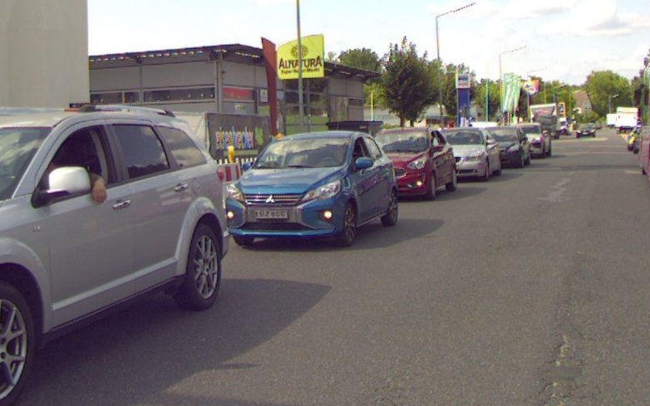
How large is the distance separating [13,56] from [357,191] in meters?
14.6

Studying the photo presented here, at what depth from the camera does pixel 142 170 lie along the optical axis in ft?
20.5

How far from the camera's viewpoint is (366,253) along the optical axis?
956 cm

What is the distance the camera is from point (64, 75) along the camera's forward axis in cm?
2482

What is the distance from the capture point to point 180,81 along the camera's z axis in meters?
34.8

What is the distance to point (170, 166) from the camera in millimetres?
6821

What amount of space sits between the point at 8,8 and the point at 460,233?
53.5 feet

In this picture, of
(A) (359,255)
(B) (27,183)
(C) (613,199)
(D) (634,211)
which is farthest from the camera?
(C) (613,199)

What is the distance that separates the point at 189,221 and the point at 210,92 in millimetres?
27963

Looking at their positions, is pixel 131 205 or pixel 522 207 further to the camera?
pixel 522 207

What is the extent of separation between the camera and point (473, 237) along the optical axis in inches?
430

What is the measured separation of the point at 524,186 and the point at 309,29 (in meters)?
16.8

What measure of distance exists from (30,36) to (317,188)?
14902mm

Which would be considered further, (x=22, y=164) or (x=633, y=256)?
(x=633, y=256)

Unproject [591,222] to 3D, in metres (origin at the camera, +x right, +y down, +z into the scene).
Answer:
(3.61, 0.23, 12.31)

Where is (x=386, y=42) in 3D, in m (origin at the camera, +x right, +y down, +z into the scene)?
(3.65, -9.60, 51.65)

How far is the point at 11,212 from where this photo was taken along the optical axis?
14.7ft

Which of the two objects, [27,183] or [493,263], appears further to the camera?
[493,263]

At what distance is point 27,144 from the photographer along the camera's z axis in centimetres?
497

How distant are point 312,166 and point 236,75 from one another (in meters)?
26.5

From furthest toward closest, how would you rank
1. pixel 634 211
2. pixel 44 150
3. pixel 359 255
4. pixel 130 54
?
1. pixel 130 54
2. pixel 634 211
3. pixel 359 255
4. pixel 44 150

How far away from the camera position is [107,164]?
19.0 feet

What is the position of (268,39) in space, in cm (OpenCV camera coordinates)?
(-244, -662, 3415)
